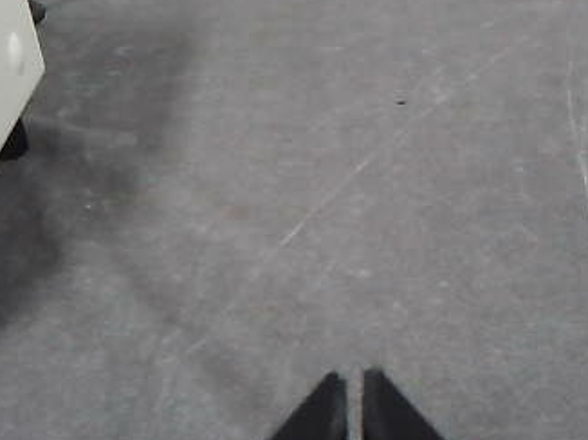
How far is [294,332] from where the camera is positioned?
0.301 metres

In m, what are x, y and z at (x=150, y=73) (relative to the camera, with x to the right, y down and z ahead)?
(-0.085, -0.088, 0.492)

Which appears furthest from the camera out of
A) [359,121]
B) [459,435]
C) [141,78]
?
[141,78]

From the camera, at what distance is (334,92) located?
1.501 ft

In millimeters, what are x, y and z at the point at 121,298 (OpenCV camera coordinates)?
(-67, 31, 323)

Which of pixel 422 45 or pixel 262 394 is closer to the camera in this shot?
pixel 262 394

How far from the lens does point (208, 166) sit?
0.401 metres

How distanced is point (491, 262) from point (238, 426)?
4.90 inches

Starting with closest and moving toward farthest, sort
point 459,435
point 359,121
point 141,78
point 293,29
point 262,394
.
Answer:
point 459,435, point 262,394, point 359,121, point 141,78, point 293,29

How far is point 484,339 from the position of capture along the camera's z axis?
29.1 centimetres

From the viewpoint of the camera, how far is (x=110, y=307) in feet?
1.049

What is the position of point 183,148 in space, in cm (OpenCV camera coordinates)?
(-5.6, -3.6, 41.6)

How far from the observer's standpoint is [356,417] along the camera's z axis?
10.45 inches

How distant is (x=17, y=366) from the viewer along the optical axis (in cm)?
29.7

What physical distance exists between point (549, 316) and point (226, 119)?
0.695 ft

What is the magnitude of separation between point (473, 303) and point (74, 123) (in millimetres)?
245

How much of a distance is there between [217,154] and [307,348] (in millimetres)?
147

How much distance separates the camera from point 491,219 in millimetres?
350

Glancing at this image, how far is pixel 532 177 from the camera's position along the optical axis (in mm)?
375

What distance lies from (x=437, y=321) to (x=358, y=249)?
0.053m

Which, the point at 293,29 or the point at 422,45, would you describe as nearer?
the point at 422,45

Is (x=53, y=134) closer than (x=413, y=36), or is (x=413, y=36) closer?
(x=53, y=134)

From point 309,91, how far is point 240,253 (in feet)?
0.495
